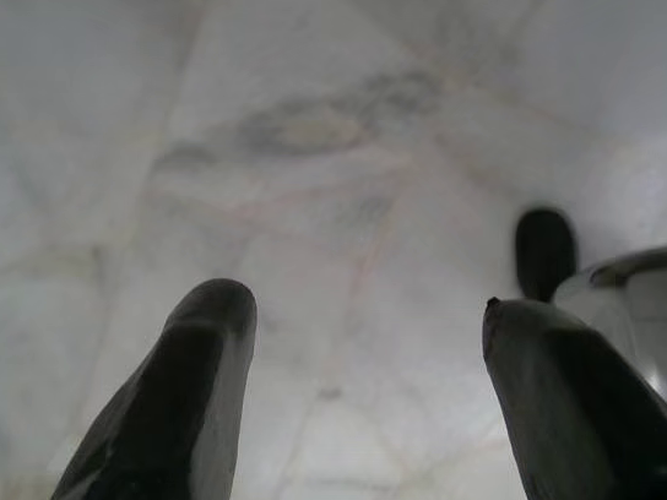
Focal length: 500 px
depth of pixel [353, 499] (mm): 643
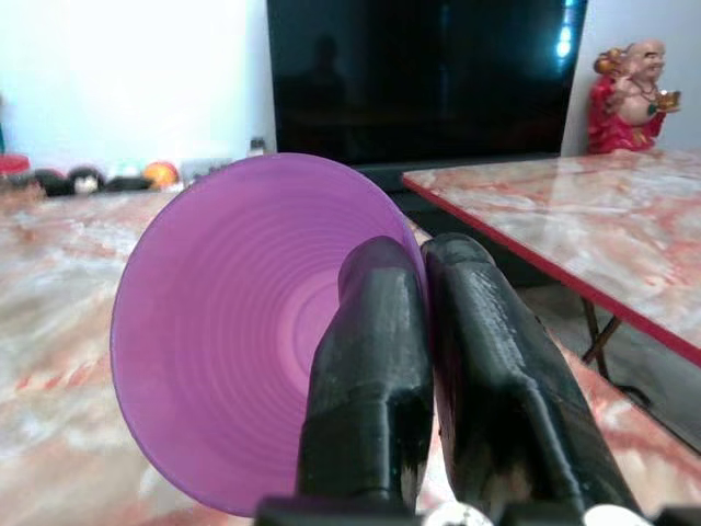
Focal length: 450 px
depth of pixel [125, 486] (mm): 249
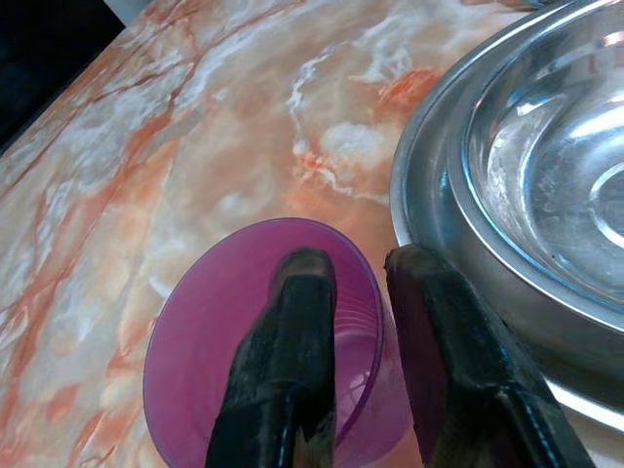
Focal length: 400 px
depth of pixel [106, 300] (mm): 256
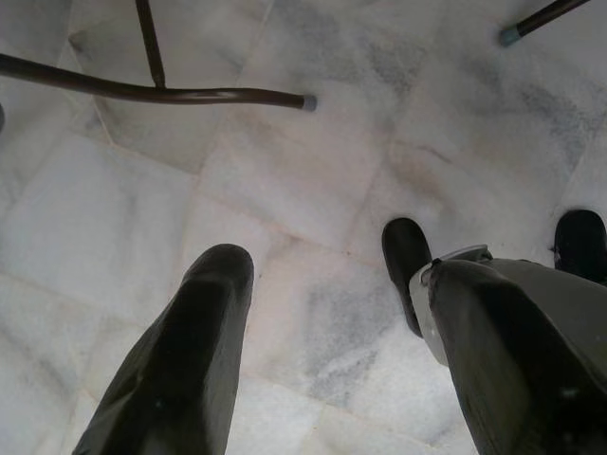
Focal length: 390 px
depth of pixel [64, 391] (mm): 668
